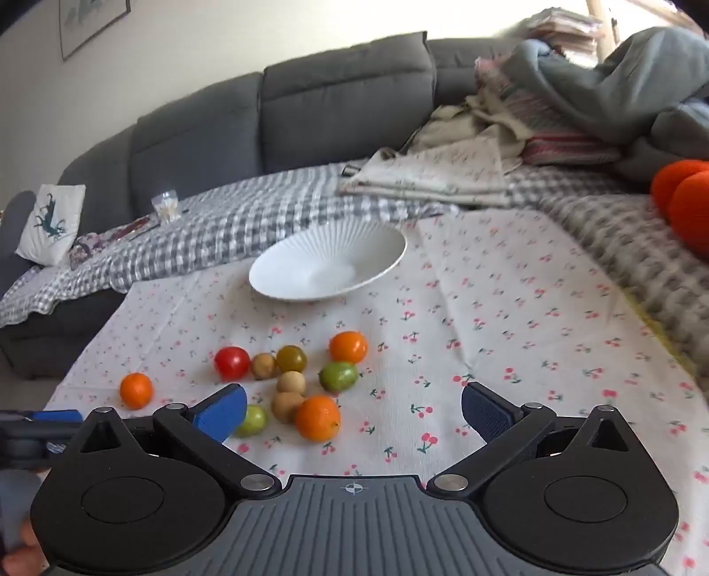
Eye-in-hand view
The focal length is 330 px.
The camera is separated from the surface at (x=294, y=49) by 97.0 cm.
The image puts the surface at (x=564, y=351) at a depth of 25.4 cm.
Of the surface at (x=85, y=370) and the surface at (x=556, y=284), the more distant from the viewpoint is the surface at (x=85, y=370).
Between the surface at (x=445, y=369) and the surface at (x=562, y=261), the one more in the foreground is the surface at (x=445, y=369).
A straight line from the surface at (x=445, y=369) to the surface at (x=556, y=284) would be 17.4 cm long.
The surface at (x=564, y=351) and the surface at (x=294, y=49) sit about 131.8 cm from each other.
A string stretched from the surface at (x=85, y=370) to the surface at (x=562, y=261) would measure 72.5 cm.
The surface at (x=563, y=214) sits 40.5 cm from the camera.
